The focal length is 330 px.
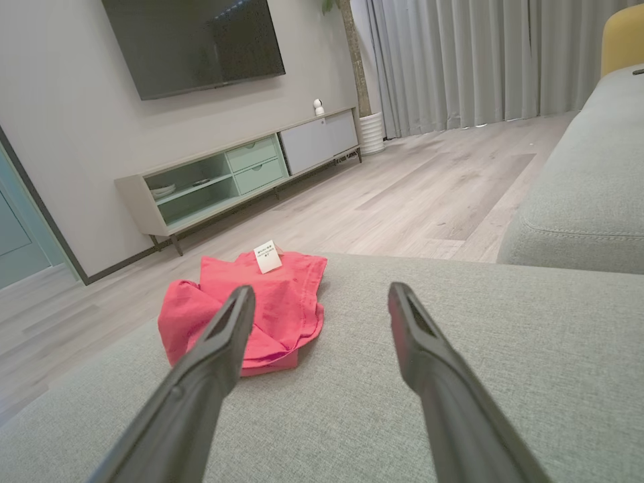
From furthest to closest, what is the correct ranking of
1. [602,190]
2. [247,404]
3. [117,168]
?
[117,168] > [602,190] > [247,404]

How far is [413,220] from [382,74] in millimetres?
2936

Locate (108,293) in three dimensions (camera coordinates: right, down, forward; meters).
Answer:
(-1.140, 0.277, 1.716)

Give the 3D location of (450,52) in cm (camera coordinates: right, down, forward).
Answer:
(125.3, -184.1, 336.1)

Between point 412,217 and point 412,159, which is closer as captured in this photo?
point 412,217

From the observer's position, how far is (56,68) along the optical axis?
1.744m

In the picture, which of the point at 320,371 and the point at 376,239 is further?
the point at 376,239

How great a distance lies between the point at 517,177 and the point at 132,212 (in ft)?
7.227

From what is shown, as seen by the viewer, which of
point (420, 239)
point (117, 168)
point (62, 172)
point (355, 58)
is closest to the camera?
point (420, 239)

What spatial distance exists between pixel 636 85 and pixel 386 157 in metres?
2.032

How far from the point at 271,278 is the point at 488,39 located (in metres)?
3.696

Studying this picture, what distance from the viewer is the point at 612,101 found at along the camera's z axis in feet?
3.436

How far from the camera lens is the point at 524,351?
0.735 ft

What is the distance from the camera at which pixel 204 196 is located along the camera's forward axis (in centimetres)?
218.3

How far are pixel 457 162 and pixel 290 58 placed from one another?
1.696 metres

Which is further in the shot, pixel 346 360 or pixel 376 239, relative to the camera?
pixel 376 239

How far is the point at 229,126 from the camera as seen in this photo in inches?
100.46

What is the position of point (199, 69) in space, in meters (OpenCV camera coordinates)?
(-0.809, -1.133, 2.246)

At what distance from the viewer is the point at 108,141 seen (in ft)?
6.407

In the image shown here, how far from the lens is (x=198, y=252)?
76.73 inches

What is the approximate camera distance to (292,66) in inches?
116.84

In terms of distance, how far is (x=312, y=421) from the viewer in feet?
0.707

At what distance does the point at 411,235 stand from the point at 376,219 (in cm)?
32.5
